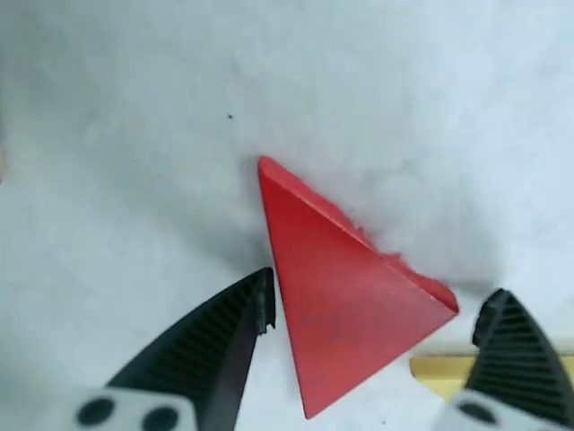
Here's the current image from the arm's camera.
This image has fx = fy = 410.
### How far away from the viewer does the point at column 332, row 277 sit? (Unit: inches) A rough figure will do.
4 inches

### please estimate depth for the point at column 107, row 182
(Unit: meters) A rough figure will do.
0.11 meters

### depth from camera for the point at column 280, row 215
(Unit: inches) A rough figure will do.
4 inches

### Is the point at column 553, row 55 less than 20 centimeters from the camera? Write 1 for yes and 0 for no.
1

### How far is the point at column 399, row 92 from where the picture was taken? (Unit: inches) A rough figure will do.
4 inches

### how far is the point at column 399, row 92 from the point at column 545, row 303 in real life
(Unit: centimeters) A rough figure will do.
8 centimeters

